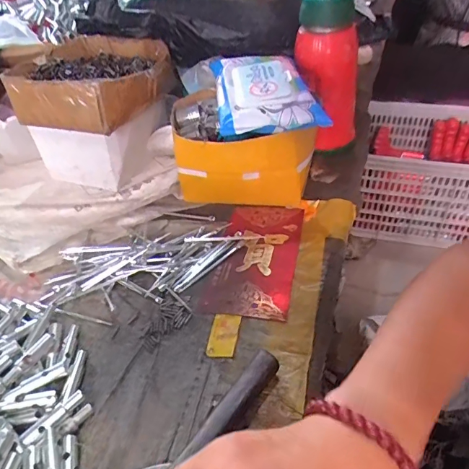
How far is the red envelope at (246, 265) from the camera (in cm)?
44.3
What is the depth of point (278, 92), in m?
0.46
